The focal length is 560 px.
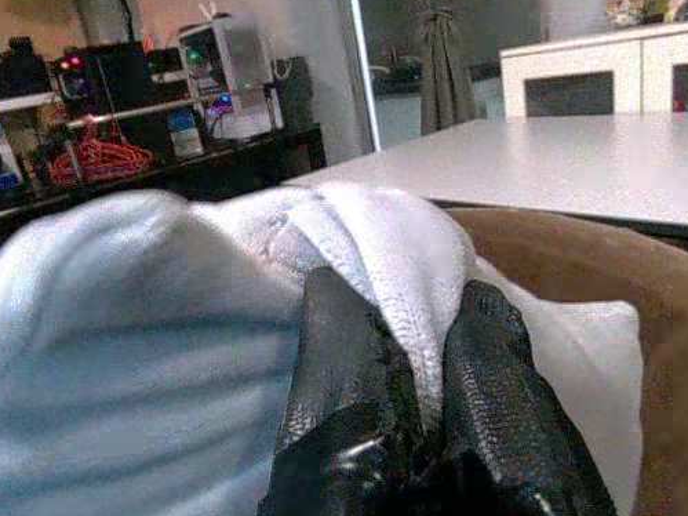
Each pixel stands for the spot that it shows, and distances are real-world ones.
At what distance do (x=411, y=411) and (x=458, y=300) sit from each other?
2.2 centimetres

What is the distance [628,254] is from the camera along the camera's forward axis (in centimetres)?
57.1

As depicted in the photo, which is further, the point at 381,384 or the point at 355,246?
the point at 355,246

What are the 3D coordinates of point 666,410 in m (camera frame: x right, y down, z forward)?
(0.265, 0.125, 0.450)

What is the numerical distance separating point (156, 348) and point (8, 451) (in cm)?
2.3

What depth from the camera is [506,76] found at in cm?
143.3

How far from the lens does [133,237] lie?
7.0 centimetres

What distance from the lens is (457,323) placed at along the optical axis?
0.249 ft

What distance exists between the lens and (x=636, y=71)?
46.27 inches

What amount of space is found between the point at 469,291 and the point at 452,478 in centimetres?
3.1

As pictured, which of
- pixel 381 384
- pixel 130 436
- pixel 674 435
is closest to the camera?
pixel 381 384

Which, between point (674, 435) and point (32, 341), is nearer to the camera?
point (32, 341)

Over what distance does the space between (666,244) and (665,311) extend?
11.1cm

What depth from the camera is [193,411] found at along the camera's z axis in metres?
0.088

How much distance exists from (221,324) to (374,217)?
0.098ft

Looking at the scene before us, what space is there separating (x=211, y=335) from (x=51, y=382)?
0.022 metres

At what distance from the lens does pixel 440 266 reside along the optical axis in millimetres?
86

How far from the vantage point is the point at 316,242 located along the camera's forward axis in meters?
0.091

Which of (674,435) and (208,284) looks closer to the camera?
(208,284)

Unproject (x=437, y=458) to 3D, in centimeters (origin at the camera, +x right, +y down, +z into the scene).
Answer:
(1.1, 2.3, 6.4)

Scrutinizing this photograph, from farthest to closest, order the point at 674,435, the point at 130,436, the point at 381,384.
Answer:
the point at 674,435 > the point at 130,436 > the point at 381,384

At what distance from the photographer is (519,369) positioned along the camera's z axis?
0.068 metres

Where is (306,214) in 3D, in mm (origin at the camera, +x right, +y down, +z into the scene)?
(-6, -7, 93)
